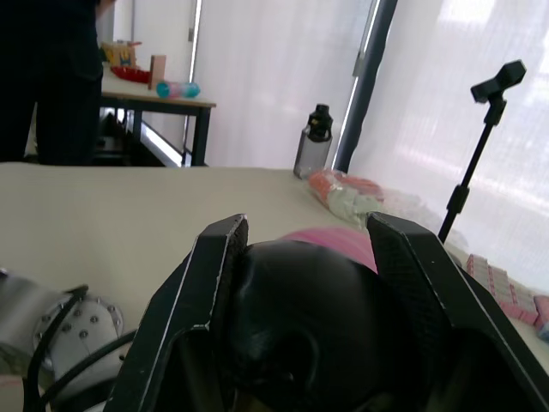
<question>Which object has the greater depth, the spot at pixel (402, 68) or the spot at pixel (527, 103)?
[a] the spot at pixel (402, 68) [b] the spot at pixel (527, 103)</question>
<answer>a</answer>
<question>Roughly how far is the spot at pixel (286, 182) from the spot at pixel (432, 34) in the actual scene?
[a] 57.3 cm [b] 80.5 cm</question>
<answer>a</answer>
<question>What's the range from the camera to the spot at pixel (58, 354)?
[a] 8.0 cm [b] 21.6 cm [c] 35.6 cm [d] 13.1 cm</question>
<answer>b</answer>
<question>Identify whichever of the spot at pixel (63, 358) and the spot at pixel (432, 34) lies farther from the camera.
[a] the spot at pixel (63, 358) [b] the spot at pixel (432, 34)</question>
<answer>b</answer>
